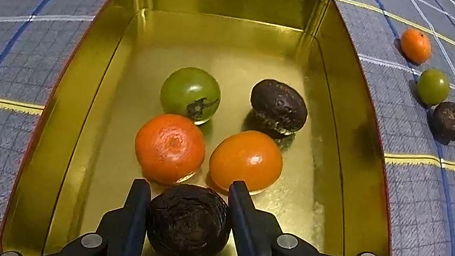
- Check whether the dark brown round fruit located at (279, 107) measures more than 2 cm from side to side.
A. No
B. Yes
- B. Yes
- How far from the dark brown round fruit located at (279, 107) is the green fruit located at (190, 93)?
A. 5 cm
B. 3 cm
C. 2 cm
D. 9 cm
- A. 5 cm
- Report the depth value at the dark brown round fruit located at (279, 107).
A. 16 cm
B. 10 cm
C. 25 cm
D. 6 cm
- A. 16 cm
